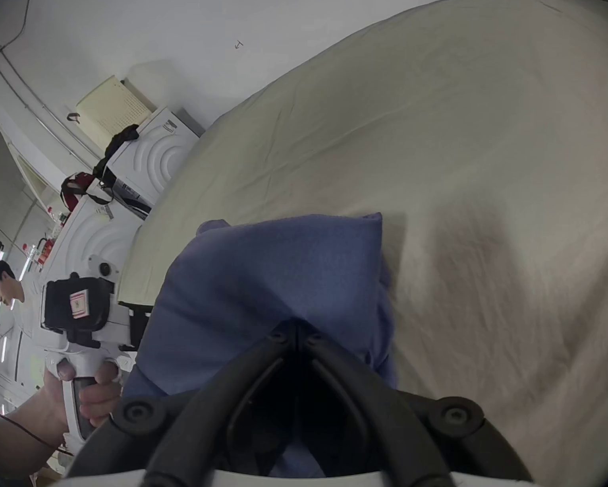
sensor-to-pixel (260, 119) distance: 18.7 in
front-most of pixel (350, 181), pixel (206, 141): pixel (350, 181)
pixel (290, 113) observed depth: 14.4 in
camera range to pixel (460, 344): 3.2 in
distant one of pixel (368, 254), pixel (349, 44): pixel (349, 44)
